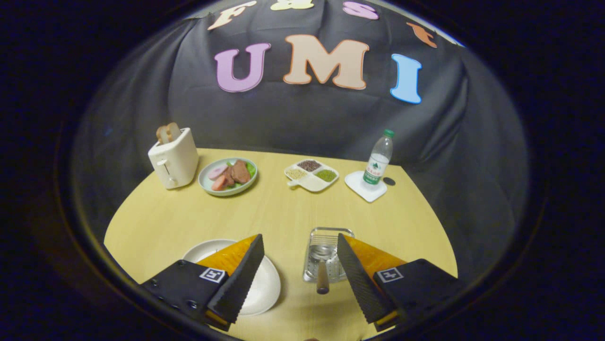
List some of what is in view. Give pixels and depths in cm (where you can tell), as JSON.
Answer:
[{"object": "water bottle", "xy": [377, 163]}, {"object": "cream toaster", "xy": [174, 159], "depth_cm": 35.5}, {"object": "wire cutlery holder", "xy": [325, 250]}, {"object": "white plate", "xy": [264, 288], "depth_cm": 20.4}, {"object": "white coaster", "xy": [364, 187], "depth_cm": 49.1}, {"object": "white divided dish", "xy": [312, 176], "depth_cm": 52.4}]

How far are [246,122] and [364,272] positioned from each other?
78.0 cm

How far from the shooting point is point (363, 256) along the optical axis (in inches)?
3.73

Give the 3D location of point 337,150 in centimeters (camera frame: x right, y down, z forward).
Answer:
(15.3, -14.8, 73.2)

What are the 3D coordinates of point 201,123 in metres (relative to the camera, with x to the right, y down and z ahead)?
(-0.583, -0.340, 0.674)

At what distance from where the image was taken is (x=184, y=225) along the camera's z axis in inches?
11.96

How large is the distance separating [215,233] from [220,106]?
0.67 m

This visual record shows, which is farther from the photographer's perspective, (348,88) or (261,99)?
(261,99)

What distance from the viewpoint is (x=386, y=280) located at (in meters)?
0.06

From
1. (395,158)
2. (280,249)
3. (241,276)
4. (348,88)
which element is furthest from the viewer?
(395,158)

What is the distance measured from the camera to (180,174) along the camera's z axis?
1.297 feet

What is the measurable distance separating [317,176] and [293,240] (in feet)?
0.90

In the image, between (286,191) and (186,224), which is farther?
(286,191)

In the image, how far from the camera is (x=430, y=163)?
0.61 meters

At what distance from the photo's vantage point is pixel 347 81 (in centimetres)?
51.8

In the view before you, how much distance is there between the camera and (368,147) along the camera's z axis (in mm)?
698

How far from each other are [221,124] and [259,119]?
0.22 metres

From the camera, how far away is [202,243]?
242 millimetres
